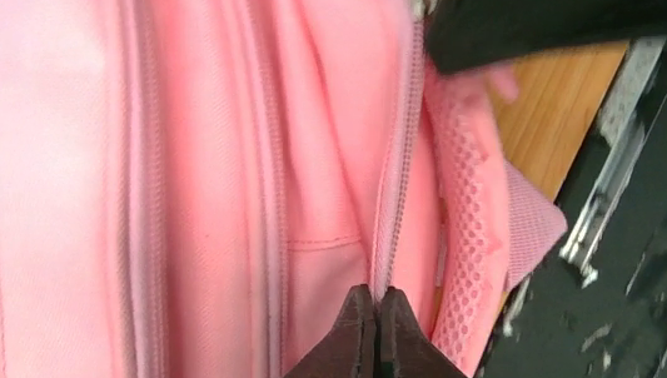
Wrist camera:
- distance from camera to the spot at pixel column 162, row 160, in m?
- 0.136 m
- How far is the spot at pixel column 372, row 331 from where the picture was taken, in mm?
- 109 mm
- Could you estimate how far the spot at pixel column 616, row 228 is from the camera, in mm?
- 205 mm
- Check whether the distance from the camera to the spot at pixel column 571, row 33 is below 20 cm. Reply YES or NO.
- YES
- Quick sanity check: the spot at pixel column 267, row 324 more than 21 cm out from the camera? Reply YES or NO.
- NO
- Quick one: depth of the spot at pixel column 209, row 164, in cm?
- 14.2 cm
